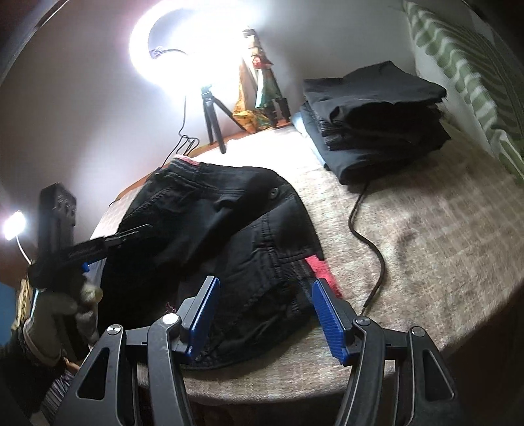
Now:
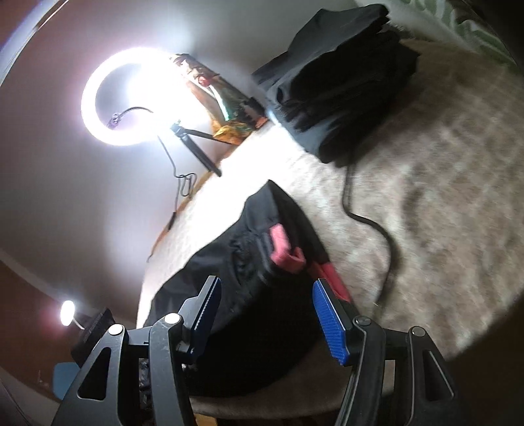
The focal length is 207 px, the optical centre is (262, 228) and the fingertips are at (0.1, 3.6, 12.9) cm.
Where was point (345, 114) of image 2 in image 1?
[376, 154]
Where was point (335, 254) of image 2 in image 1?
[332, 258]
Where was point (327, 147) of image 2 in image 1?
[351, 172]
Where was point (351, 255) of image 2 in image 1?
[347, 263]
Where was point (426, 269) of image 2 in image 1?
[406, 291]
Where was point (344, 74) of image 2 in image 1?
[388, 124]
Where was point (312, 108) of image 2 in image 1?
[350, 136]
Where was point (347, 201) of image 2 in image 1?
[353, 221]
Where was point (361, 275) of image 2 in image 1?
[353, 282]
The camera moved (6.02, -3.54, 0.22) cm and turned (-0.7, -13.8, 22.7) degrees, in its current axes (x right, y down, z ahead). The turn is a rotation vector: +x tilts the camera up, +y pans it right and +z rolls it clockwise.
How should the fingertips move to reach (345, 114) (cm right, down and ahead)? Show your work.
Match in image 1: (376, 154)
Lens distortion: large, but it mostly cancels out here
With the camera's turn undone = (376, 154) rotated by (0.7, 13.8, -22.7) degrees = (404, 83)
Shift in x = 404 − 345 = 59 px
Pixels from centre = 404 − 262 = 142 px
Depth = (focal length × move right − pixels from centre × move ahead) / shift = (207 × 6.02 − 142 × 0.22) / 59 = (1246.14 − 31.24) / 59 = 1214.9 / 59 = 20.6 cm
Right of the camera ≈ 10.0 cm
Down from the camera ≈ -13.7 cm
From the fingertips = (right, down, depth) − fingertips = (10.0, -13.7, 20.6) − (0.1, 3.6, 12.9) = (9.9, -17.3, 7.7) cm
Between the fingers? no
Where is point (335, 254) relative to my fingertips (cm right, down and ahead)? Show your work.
Match in image 1: (332, 258)
Lens distortion: small
With the camera's turn undone = (332, 258) rotated by (0.7, 13.8, -22.7) degrees = (399, 215)
Shift in x = 399 − 335 = 64 px
Pixels from centre = 399 − 262 = 137 px
Depth = (focal length × move right − pixels from centre × move ahead) / shift = (207 × 6.02 − 137 × 0.22) / 64 = (1246.14 − 30.14) / 64 = 1216 / 64 = 19.0 cm
Right of the camera ≈ 7.1 cm
Down from the camera ≈ 2.5 cm
From the fingertips = (right, down, depth) − fingertips = (7.1, 2.5, 19.0) − (0.1, 3.6, 12.9) = (7.0, -1.1, 6.1) cm
Between the fingers? no
